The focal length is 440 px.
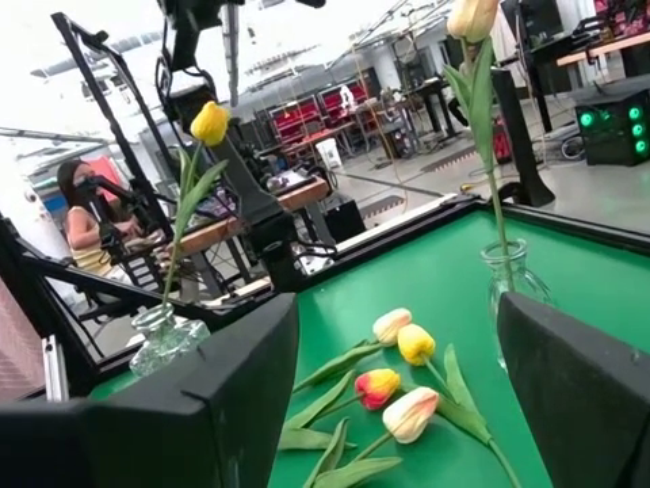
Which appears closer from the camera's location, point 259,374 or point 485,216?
point 259,374

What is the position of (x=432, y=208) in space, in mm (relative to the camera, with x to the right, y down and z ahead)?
(214, -71, 850)

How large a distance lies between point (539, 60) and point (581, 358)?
4103mm

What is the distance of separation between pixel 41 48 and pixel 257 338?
17.525 ft

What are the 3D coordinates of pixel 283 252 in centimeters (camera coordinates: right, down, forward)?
(-6.9, 1.5, 75.8)

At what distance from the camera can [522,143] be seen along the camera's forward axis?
2998mm

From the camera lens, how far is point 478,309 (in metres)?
0.481

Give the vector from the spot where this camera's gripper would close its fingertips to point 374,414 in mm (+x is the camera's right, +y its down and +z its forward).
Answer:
(26, 133, 277)

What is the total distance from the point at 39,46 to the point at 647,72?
5.332m

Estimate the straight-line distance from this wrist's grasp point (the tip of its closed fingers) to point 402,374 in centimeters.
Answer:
33.9

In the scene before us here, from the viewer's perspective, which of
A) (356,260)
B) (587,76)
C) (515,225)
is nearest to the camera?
(515,225)

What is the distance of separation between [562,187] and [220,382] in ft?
11.782

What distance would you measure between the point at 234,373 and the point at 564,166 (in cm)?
416.1

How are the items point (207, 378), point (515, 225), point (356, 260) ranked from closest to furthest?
point (207, 378) < point (515, 225) < point (356, 260)

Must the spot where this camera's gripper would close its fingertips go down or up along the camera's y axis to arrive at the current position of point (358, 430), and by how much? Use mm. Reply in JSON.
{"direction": "down", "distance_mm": 143}

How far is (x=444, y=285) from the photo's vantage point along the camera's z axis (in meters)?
0.568

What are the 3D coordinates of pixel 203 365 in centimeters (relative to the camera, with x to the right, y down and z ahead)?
(-1.9, 1.9, 6.9)

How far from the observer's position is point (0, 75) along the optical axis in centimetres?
418.2

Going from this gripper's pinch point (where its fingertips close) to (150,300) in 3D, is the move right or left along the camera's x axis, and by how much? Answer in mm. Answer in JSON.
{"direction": "left", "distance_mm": 304}

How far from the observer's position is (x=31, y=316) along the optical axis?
705 millimetres

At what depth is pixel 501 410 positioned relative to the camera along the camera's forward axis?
1.086 feet

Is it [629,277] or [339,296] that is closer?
[629,277]

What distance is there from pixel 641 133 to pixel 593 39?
2.915 feet

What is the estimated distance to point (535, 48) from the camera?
3466mm

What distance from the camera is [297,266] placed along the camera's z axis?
77.3 cm

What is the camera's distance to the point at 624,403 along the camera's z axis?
0.060 m

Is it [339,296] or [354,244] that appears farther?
[354,244]
